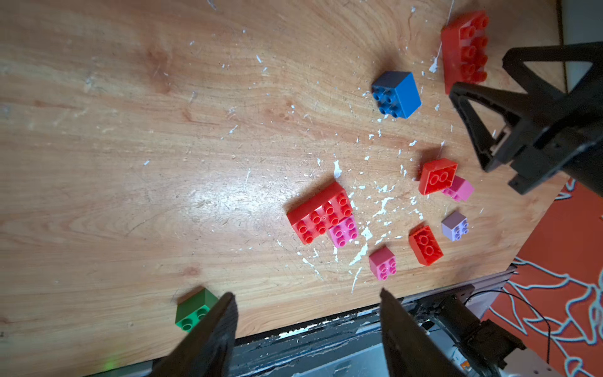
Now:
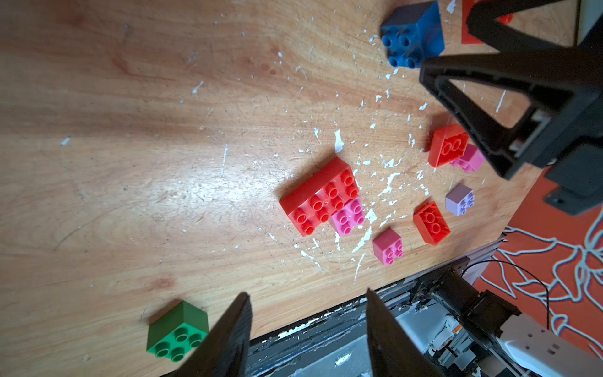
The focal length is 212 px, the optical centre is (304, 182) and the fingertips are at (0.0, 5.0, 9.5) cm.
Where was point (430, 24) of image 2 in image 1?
[407, 87]
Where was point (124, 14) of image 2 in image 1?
[193, 85]
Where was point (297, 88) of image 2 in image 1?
[304, 129]
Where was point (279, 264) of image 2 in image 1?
[283, 267]
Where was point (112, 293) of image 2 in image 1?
[156, 274]
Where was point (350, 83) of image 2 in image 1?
[346, 125]
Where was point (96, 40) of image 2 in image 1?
[174, 101]
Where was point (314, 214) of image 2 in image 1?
[313, 227]
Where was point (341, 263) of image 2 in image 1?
[339, 273]
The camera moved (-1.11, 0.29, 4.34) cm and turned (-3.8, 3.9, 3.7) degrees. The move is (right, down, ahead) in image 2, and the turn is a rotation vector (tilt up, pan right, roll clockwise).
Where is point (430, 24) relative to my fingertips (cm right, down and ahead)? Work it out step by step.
In image 1: (407, 87)
Lens distortion: small
With the camera's turn undone = (407, 87) rotated by (3.8, -3.9, -3.7) degrees = (386, 67)
Parallax in x = 386 - 430 = -44 px
Pixels from centre = 386 - 304 = 82 px
Depth = (focal length * move right - pixels from centre * move ahead) / parallax = (212 * (-1.11) - 82 * 4.34) / (-44) = (-235.32 - 355.88) / (-44) = -591.2 / (-44) = 13.4 cm
Right of the camera ~ 8.0 cm
Down from the camera ~ -9.4 cm
Offset = (right, down, depth) - fingertips = (8.0, -9.4, 13.4) - (0.0, 5.0, 9.5) = (8.0, -14.4, 3.9) cm
If I closed now, would that point be between the fingertips? no
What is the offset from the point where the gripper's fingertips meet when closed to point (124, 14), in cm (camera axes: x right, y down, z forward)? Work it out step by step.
In image 1: (193, 85)
Lens distortion: small
With the camera's turn undone = (193, 85) rotated by (3.8, -3.9, -3.7) degrees = (163, 71)
Parallax in y = 71 - 14 = 57 px
Pixels from centre = 71 - 182 = -111 px
Depth = (focal length * move down - pixels from centre * move ahead) / parallax = (212 * 0.29 - (-111) * 4.34) / 57 = (61.48 - (-481.74)) / 57 = 543.22 / 57 = 9.5 cm
Right of the camera ~ -8.2 cm
Down from the camera ~ -7.1 cm
Offset = (right, down, depth) - fingertips = (-8.2, -7.1, 9.5) - (0.0, 5.0, 9.5) = (-8.2, -12.1, 0.0) cm
If I closed now, would that point be between the fingertips? no
